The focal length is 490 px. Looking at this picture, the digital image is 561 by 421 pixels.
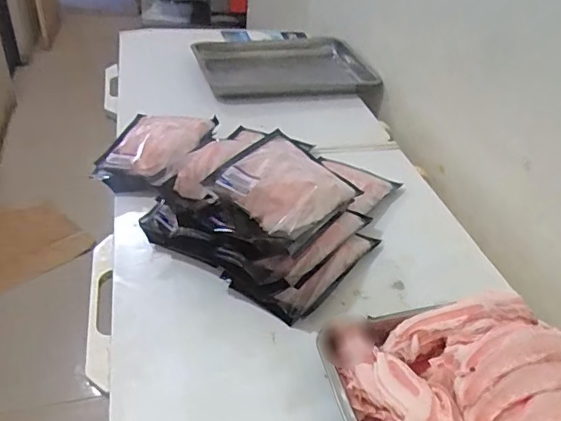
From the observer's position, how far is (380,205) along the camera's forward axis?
3.153 feet

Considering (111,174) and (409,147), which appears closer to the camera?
(111,174)

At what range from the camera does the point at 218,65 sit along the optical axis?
4.712 ft

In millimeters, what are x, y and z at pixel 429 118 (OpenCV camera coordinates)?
(344, -211, 1137)

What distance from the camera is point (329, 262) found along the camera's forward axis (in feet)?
2.520

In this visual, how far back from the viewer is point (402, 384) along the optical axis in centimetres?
58.6

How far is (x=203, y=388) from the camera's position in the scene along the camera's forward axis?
0.641 meters

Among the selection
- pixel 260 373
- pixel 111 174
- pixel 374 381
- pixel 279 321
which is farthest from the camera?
pixel 111 174

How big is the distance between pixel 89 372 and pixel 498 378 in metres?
0.517

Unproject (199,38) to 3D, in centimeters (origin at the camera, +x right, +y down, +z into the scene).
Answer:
(-24.9, -53.1, 156.1)

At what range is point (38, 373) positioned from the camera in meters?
1.865

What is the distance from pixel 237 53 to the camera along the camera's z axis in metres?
1.464

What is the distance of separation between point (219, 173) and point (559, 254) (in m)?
0.601

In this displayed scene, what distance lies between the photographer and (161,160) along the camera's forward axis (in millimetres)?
985

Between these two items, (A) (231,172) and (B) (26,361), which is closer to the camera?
(A) (231,172)

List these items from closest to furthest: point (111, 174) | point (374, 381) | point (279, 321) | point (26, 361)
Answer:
point (374, 381)
point (279, 321)
point (111, 174)
point (26, 361)

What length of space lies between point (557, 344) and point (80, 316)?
5.917ft

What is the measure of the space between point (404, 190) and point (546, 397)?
1.718ft

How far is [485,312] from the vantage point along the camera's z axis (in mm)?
666

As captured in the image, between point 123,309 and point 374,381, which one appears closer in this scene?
point 374,381

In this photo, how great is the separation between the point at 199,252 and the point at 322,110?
61.5cm

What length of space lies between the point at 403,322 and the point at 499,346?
0.130 meters

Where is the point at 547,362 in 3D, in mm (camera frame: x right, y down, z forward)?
(317, 180, 569)
